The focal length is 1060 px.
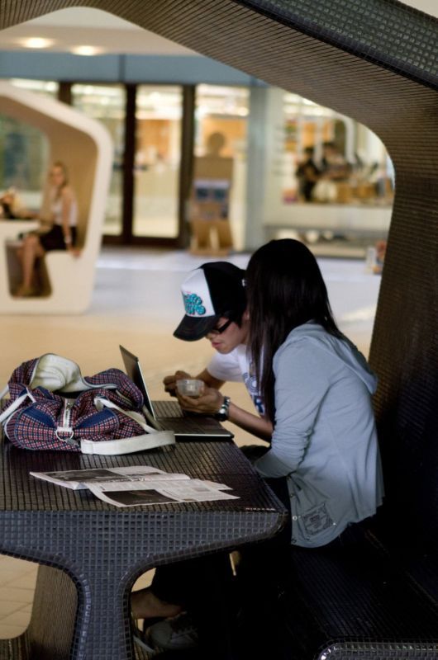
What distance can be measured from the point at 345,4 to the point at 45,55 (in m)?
18.0

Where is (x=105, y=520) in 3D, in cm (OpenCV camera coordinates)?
(-24, 39, 220)

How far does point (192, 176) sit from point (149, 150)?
0.96 m

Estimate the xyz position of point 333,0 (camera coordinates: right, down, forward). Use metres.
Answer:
(0.27, -0.78, 2.50)

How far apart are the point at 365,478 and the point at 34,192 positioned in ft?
58.6

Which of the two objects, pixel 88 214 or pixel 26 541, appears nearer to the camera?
pixel 26 541

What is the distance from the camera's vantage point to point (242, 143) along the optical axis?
64.0 ft

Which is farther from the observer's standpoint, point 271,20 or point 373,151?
point 373,151

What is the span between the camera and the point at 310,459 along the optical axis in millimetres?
2910

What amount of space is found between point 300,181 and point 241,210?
121 centimetres

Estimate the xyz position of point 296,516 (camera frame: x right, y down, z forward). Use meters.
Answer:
(0.21, 0.51, 2.89)

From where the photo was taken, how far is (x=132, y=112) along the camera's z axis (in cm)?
1977

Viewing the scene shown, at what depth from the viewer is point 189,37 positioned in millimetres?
3355

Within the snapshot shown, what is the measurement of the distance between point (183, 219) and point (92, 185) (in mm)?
7854

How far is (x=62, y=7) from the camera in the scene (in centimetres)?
345

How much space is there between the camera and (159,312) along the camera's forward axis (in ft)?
38.2

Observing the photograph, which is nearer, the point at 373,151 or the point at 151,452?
the point at 151,452

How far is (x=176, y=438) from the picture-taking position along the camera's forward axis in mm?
3031

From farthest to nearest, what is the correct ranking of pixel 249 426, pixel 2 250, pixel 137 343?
pixel 2 250 > pixel 137 343 > pixel 249 426

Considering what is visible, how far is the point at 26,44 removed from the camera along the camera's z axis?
43.3 feet

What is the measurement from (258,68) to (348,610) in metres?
1.79

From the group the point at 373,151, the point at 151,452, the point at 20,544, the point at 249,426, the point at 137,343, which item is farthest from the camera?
the point at 373,151

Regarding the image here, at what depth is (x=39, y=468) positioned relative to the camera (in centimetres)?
252
